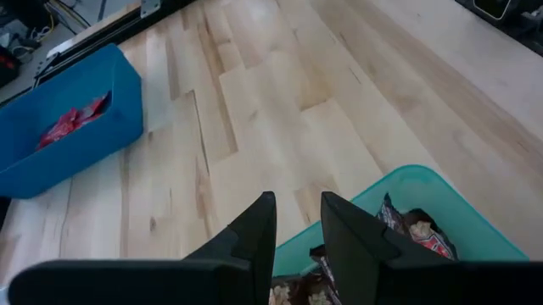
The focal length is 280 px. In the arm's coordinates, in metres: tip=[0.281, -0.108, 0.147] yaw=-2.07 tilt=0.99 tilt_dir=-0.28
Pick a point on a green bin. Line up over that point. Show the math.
Green bin: pixel (417, 187)
Going straight down, the gripper lands at: (345, 277)
Error right in the image ≈ 0.064 m
Error up in the image ≈ 0.045 m
Image right, in the arm's axes = (cos(yaw), sin(yaw)) = (cos(-2.07), sin(-2.07)) = (-0.479, -0.878)
Image up, in the arm's axes = (-sin(yaw), cos(yaw)) = (0.878, -0.479)
Move = error right · image right + error up · image up = 0.064 · (-0.479, -0.878) + 0.045 · (0.878, -0.479) = (0.009, -0.078) m
New position = tip + move = (0.281, -0.108) + (0.009, -0.078) = (0.290, -0.186) m
Distance to move = √(0.009² + (-0.078)²) = 0.079 m
Lined up to begin with (within 0.02 m)? 0.079 ≥ 0.02, so no
